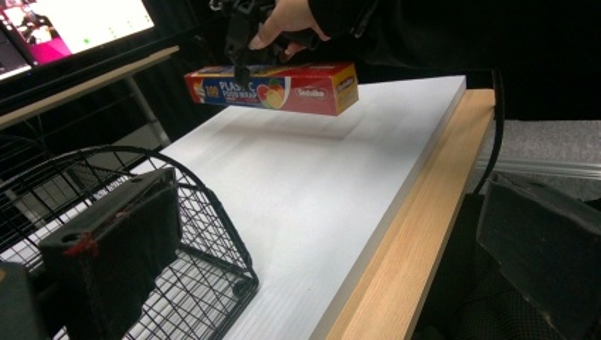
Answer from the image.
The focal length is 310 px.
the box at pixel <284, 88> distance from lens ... 40.5 centimeters
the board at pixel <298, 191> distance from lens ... 35.4 centimeters
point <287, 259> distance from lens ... 27.0 centimeters
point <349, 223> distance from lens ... 28.6 centimeters
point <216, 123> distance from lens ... 66.4 centimeters
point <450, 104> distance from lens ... 43.0 centimeters
